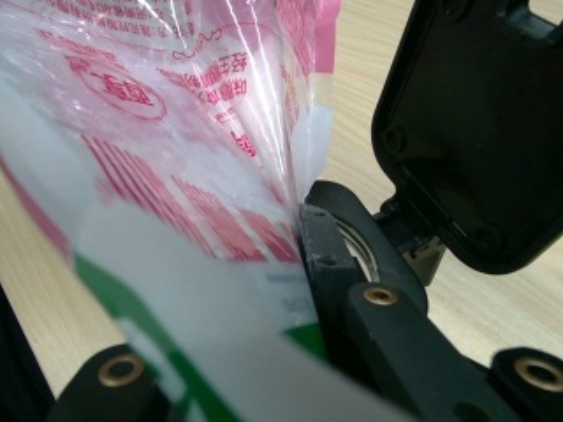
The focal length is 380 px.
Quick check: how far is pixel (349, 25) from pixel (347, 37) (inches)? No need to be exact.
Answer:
approx 1 inch
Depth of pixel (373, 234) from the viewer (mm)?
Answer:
Roughly 144 millimetres from the viewpoint.
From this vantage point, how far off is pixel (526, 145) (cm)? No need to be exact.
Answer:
About 10 centimetres from the camera.
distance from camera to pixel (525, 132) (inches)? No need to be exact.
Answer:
About 4 inches from the camera.
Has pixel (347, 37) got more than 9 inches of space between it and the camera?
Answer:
Yes
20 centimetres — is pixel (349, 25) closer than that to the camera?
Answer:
No
